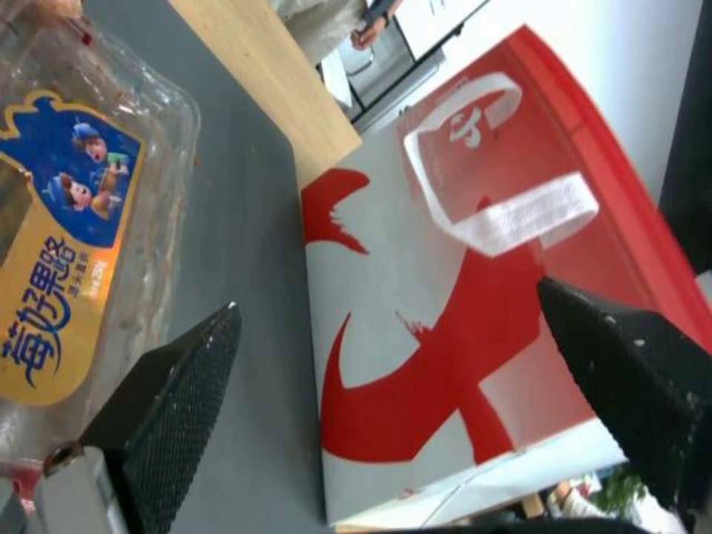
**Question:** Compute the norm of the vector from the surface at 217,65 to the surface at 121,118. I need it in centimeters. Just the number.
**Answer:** 17.4

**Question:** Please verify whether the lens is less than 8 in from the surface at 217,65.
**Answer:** no

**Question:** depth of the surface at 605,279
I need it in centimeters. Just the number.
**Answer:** 22.6

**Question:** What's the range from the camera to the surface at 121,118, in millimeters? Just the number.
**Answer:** 242

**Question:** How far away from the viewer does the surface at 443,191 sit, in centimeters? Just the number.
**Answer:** 31.3

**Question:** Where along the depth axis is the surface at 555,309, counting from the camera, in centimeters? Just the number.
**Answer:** 11.0

